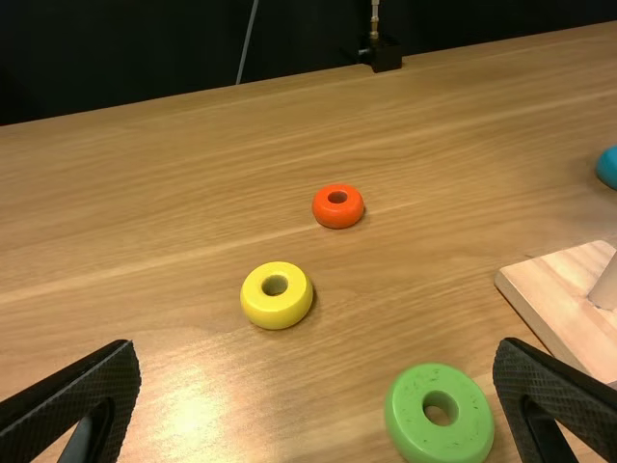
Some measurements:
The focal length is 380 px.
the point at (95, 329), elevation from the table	0in
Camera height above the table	8in
